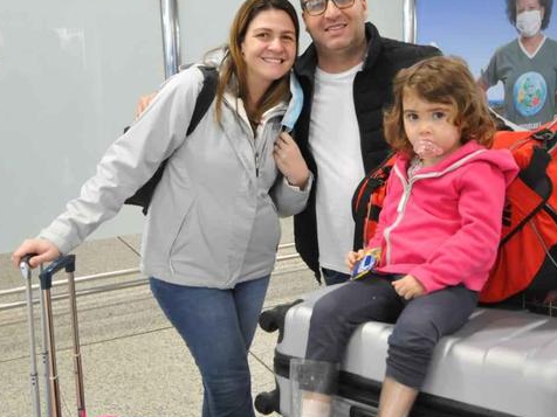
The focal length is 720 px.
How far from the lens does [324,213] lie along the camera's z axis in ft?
6.76

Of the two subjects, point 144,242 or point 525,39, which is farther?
point 525,39

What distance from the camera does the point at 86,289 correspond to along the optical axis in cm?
449

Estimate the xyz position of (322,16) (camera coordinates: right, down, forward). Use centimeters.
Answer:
(12, -51, 188)

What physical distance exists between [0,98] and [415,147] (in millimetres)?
2865

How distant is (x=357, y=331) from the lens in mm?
1498

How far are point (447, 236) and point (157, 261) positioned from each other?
79 cm

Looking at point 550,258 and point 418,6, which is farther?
point 418,6

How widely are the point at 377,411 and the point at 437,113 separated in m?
0.64

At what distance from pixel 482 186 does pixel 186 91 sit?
794 mm

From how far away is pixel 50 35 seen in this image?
151 inches

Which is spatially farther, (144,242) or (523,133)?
(144,242)

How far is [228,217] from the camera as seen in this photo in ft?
6.30

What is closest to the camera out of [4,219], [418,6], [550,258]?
[550,258]

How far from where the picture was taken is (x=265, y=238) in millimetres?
2007

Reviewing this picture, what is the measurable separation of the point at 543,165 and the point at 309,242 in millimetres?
838

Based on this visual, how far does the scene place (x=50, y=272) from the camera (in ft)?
5.32

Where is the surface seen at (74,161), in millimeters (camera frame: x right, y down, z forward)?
(-1129, -260, 4007)

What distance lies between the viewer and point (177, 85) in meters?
1.84

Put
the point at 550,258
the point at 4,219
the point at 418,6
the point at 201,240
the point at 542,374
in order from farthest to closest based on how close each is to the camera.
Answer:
the point at 418,6 → the point at 4,219 → the point at 201,240 → the point at 550,258 → the point at 542,374

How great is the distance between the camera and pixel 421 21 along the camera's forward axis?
4.65 m

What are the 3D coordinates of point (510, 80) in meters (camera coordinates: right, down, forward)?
(1.64, -0.91, 5.01)

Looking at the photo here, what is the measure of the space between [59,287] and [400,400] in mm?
3578
